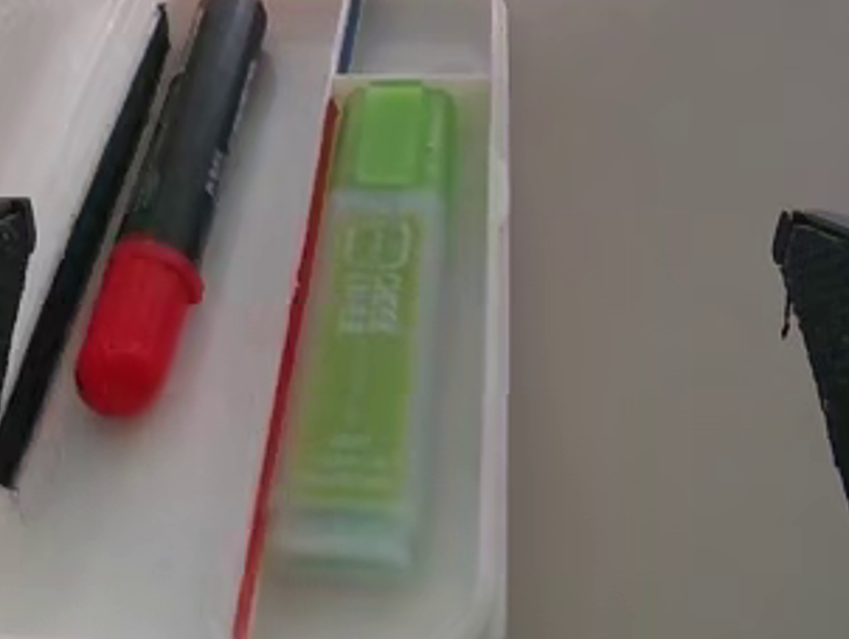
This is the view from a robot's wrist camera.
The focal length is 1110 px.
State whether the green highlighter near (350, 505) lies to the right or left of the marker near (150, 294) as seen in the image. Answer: Right
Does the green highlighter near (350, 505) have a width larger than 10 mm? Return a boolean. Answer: True
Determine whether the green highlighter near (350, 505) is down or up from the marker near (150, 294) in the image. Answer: Down
